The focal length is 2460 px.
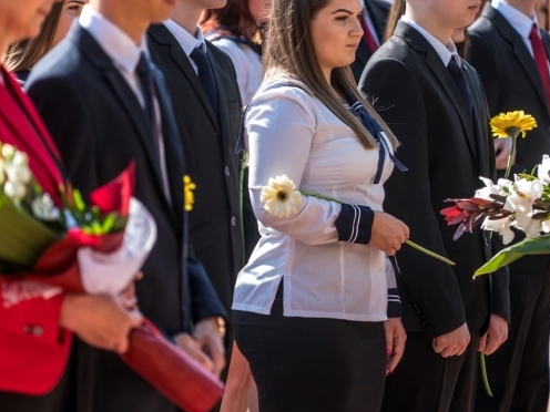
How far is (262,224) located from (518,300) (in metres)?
3.38

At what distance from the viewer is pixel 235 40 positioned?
39.4 ft

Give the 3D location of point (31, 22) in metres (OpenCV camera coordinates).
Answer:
(-0.55, -0.41, 5.56)

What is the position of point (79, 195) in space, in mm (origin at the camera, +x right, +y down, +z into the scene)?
(-427, -23, 5376)

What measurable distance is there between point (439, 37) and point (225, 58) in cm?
98

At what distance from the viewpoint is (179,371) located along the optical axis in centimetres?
554

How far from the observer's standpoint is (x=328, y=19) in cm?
833

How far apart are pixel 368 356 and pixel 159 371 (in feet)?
9.08

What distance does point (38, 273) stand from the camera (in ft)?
17.2

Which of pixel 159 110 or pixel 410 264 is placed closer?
pixel 159 110

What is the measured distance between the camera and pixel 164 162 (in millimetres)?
6070

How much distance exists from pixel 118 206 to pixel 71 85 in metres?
0.55

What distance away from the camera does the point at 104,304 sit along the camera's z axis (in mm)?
5284

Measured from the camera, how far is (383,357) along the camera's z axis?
842cm

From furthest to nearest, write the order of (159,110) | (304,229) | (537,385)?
1. (537,385)
2. (304,229)
3. (159,110)

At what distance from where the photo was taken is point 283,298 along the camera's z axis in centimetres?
805

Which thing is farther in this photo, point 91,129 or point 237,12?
point 237,12

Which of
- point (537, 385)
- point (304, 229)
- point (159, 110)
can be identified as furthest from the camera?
point (537, 385)

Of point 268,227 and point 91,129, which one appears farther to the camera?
point 268,227

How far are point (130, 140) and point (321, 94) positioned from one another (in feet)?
8.18

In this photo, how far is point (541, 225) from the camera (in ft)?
27.0

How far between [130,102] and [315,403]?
2469 millimetres

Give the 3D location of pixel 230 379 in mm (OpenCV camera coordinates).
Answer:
(-202, 781, 11091)
